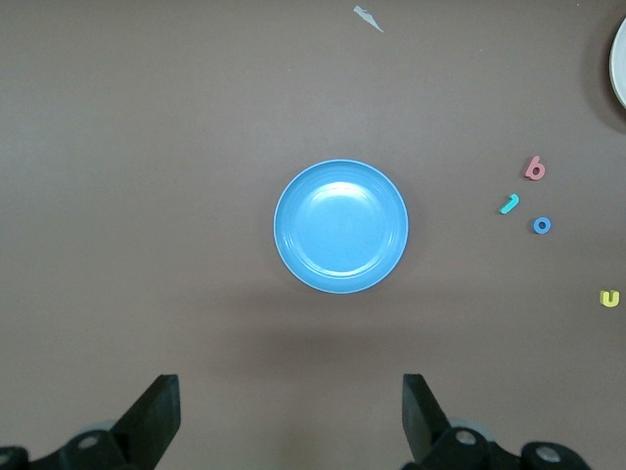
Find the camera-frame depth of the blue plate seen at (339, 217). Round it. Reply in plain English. The distance from the camera to the blue plate seen at (339, 217) is 57 cm.
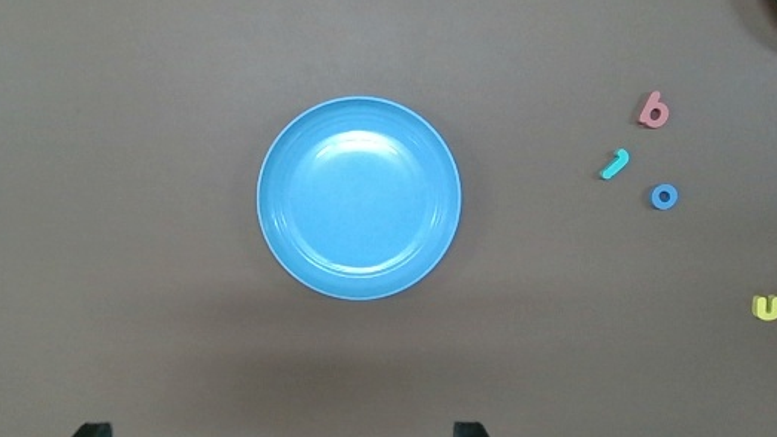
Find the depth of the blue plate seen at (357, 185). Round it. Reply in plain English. The distance from the camera to the blue plate seen at (357, 185) is 57 cm.
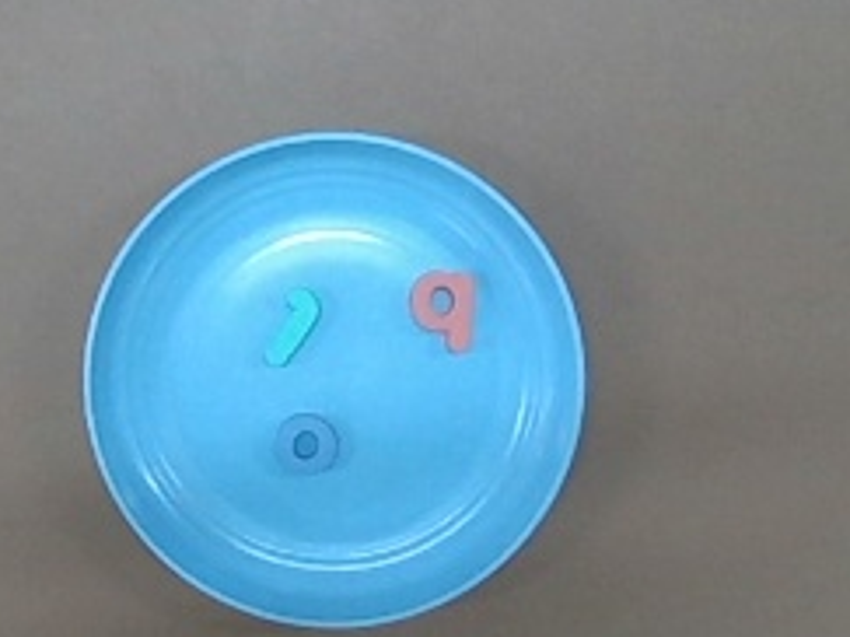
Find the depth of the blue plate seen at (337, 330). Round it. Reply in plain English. The distance from the camera to the blue plate seen at (337, 330) is 55 cm.
